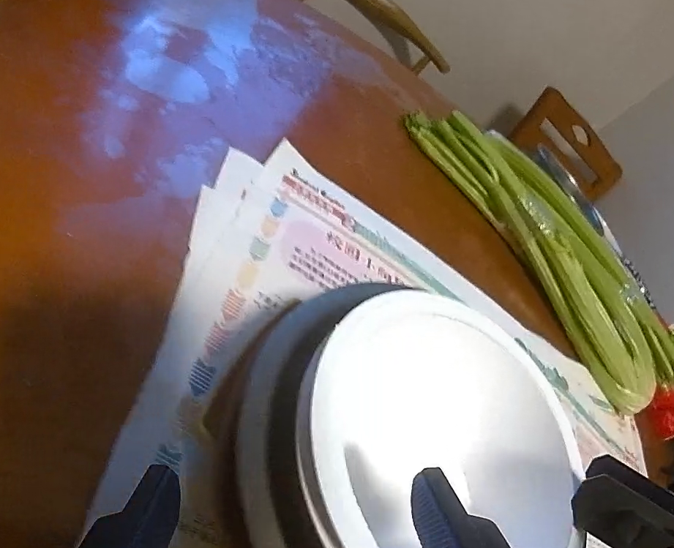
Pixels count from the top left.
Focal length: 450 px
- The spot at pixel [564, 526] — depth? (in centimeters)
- about 11.9 cm
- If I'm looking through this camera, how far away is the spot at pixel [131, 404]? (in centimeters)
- about 14.3 cm
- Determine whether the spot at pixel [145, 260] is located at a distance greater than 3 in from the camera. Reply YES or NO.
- YES
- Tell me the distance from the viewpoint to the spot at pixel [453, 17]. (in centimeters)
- about 114.0 cm
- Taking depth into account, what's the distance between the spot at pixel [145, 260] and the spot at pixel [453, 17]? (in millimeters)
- about 1291 mm
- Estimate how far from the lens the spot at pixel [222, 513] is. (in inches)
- about 5.5 in
